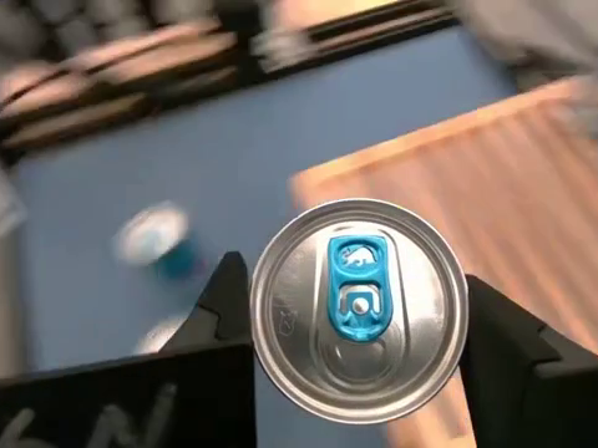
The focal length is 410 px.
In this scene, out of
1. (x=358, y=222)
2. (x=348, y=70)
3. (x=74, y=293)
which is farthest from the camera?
(x=348, y=70)

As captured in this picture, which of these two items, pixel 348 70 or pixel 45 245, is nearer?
pixel 45 245

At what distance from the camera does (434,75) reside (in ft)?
2.02

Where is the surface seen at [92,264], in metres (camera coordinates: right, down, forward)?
(-0.241, 0.048, 0.503)

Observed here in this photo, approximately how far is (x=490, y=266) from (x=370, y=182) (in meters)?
0.12

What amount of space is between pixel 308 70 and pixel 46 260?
1.445 ft

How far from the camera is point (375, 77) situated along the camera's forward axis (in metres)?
0.62

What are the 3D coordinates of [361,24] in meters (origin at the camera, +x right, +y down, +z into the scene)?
(0.105, -0.331, 0.658)

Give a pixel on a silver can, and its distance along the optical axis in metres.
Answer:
(358, 309), 0.091 metres

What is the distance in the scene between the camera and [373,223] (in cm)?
9.9

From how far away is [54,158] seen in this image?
57.7 cm

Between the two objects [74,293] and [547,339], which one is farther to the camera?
[74,293]

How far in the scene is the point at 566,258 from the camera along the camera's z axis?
30.4cm

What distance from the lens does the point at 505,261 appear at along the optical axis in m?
0.31

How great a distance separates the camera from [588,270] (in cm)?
29.8

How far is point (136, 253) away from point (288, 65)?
1.287 feet

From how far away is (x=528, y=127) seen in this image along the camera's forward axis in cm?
36.6

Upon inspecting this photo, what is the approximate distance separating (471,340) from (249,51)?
603mm
